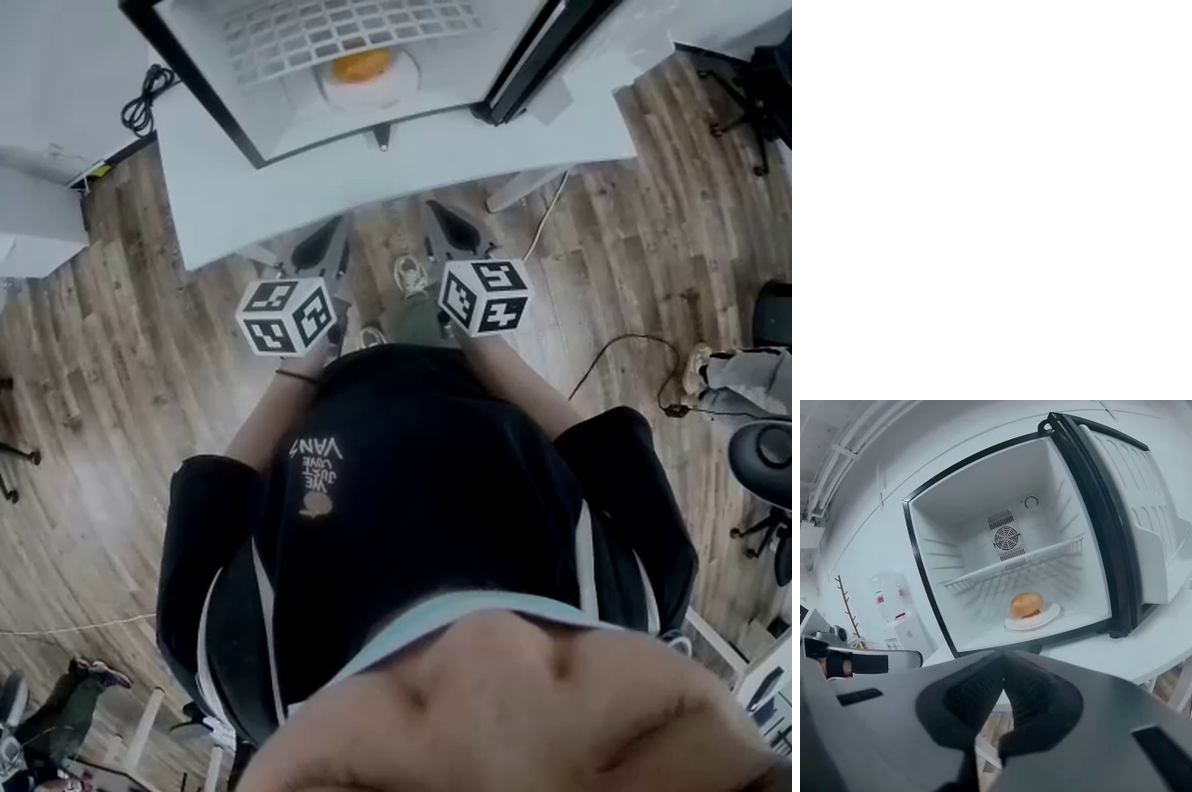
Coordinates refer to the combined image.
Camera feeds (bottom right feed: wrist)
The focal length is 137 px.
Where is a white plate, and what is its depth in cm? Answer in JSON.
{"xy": [1050, 616], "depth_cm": 32.8}
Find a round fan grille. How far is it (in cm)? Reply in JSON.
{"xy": [1005, 539], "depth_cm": 45.9}
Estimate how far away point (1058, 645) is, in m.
0.298
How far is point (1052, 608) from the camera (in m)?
0.361
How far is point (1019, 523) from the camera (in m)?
0.452
